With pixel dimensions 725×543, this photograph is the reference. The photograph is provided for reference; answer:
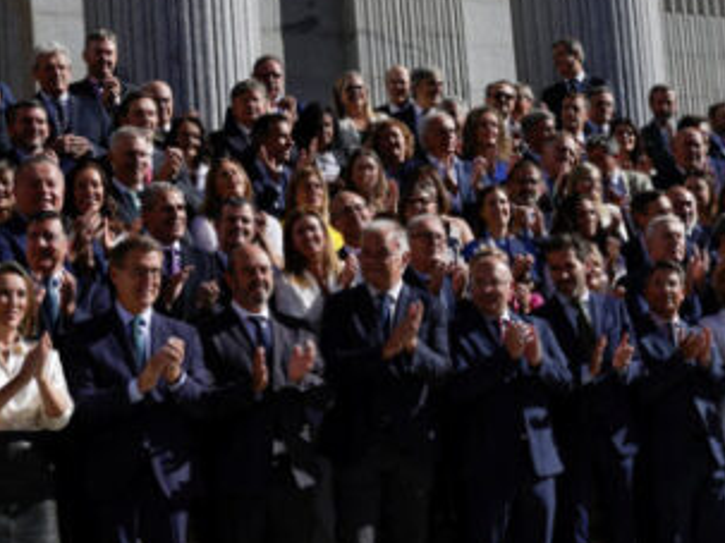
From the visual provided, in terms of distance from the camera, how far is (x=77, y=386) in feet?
21.2

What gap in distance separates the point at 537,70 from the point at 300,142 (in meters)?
3.92

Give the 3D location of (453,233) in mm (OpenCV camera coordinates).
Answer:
(423, -178, 8404)

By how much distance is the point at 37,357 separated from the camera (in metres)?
6.10

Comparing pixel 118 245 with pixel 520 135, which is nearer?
pixel 118 245

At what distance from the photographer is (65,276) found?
273 inches

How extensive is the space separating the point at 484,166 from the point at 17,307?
3.81 meters

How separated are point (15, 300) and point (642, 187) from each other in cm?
482

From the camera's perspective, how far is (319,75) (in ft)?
50.3

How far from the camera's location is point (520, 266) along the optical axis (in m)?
8.12

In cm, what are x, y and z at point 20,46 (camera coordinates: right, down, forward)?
(-262, -174, 1429)

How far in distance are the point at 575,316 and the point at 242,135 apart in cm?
241

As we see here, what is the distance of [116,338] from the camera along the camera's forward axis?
21.6 ft

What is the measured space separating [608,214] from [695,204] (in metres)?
0.84

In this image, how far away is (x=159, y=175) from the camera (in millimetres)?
8684

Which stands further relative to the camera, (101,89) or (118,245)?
(101,89)

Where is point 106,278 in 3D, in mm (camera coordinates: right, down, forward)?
(-965, 26, 7024)

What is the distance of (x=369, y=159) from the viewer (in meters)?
8.49

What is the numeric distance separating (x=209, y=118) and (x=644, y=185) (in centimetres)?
256

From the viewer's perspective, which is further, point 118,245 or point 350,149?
point 350,149

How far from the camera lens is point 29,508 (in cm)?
628
